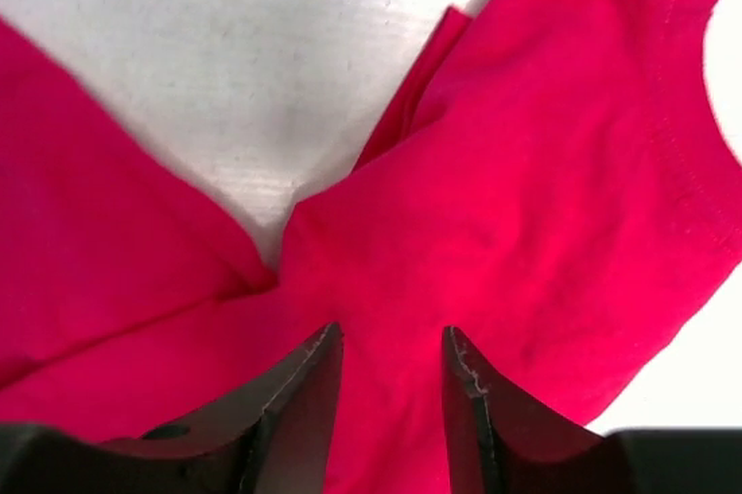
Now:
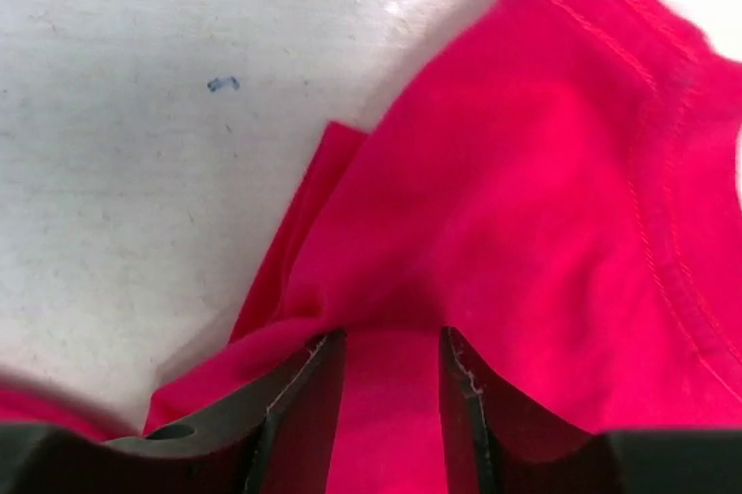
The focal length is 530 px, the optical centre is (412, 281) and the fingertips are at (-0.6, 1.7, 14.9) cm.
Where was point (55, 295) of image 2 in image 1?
[244, 115]
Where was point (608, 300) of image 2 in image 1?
[619, 151]
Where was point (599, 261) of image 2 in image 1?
[614, 121]
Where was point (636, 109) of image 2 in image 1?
[642, 1]
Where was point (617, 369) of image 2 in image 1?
[625, 206]
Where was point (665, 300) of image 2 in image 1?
[658, 156]
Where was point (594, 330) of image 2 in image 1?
[609, 174]
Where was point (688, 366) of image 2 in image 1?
[674, 208]
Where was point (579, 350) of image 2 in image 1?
[599, 189]
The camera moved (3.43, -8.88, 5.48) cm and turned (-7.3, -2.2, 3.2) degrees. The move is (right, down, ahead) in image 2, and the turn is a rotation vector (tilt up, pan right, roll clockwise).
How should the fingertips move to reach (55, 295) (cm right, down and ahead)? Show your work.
Match in image 1: (244, 115)
Lens distortion: small
With the camera's turn undone = (244, 115) rotated by (7.3, 2.2, -3.2) degrees = (247, 50)
Parallax in y = 50 - 295 = -245 px
Pixels from centre = 50 - 281 = -231 px
Depth = (focal length * move down - pixels from centre * move ahead) / parallax = (530 * (-8.88) - (-231) * 5.48) / (-245) = (-4706.4 - (-1265.88)) / (-245) = -3440.52 / (-245) = 14.0 cm
Right of the camera ~ -9.6 cm
Down from the camera ~ 0.4 cm
Offset = (right, down, depth) - fingertips = (-9.6, 0.4, 14.0) - (-0.6, 1.7, 14.9) = (-9.0, -1.3, -0.9) cm
Between the fingers? no
